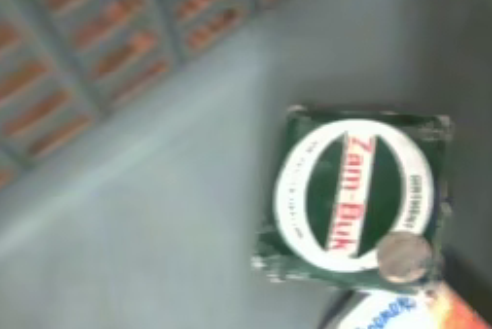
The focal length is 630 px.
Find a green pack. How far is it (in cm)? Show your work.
Location: (360, 191)
Opposite edges: (270, 192), (448, 207)
Size in pixels = sqrt((448 - 270)^2 + (207 - 192)^2) = 179 px
True size: about 6.2 cm
Distance = focal length * true size / size in pixels = 630 * 6.2 / 179 = 21.8 cm
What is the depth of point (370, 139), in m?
0.222
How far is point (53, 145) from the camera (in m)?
0.241
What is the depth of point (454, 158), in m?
0.259
